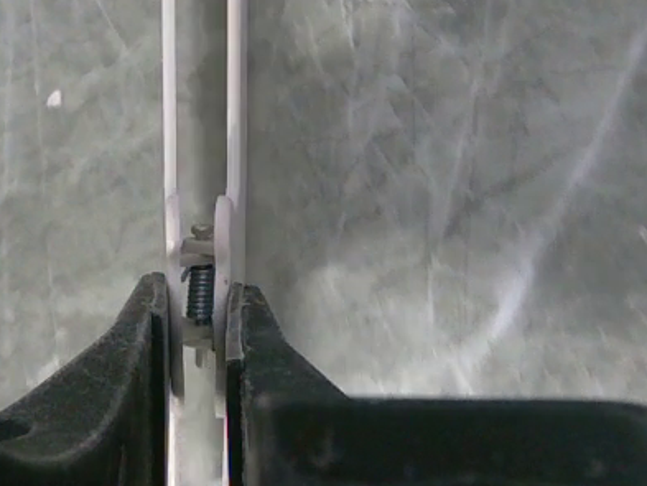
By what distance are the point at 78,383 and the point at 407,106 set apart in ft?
0.33

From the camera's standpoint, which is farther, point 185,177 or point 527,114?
point 185,177

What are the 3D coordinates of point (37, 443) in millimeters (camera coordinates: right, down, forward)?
(-29, 20, 69)

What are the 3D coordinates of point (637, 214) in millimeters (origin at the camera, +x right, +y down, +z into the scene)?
(62, -6, 151)

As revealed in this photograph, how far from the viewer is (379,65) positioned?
0.529ft

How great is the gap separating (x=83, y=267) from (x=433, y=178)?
0.343 feet

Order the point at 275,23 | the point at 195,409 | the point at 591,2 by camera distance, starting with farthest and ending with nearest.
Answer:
the point at 195,409
the point at 275,23
the point at 591,2

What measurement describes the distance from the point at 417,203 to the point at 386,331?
0.03 m

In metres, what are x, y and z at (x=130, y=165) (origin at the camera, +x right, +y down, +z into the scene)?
(-0.053, -0.021, 0.189)

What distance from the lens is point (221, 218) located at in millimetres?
170

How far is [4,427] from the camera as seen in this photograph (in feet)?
0.25

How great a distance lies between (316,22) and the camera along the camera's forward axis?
163 mm

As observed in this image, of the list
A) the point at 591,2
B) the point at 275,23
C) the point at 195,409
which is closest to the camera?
the point at 591,2

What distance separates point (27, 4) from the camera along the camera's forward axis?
0.19 metres

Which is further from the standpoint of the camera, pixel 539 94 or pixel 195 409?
pixel 195 409

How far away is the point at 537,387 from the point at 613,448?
0.447 ft

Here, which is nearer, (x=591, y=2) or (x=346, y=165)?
(x=591, y=2)

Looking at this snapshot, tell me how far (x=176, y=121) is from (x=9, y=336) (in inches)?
3.74

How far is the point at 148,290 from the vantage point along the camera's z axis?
140 mm

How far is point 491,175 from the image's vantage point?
0.16 metres

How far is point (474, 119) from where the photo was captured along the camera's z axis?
15.7 cm

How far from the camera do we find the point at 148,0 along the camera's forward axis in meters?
0.18

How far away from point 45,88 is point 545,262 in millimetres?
139
